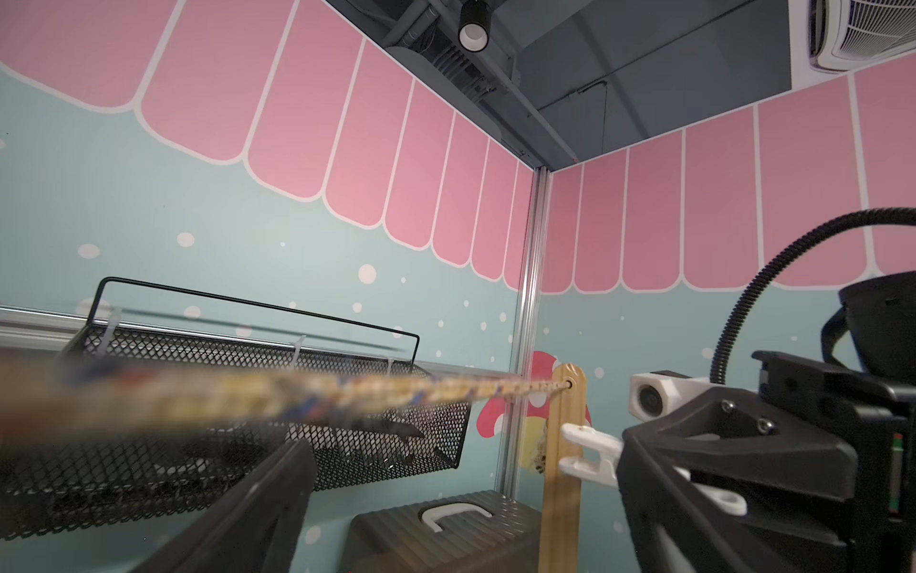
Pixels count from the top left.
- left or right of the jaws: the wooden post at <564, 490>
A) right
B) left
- A) right
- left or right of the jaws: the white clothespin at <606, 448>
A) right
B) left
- A) right
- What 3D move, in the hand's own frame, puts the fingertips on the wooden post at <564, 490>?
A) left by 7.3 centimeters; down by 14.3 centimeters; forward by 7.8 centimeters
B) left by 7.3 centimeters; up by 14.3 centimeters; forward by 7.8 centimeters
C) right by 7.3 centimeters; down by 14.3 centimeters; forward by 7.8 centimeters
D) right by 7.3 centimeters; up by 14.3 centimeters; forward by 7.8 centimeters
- C) right by 7.3 centimeters; down by 14.3 centimeters; forward by 7.8 centimeters
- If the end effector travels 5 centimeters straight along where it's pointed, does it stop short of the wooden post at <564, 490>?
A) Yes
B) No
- A) Yes
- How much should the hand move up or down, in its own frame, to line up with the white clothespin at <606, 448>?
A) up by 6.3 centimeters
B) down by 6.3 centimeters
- B) down by 6.3 centimeters
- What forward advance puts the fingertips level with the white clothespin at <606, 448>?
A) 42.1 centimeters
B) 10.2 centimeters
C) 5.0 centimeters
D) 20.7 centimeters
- C) 5.0 centimeters
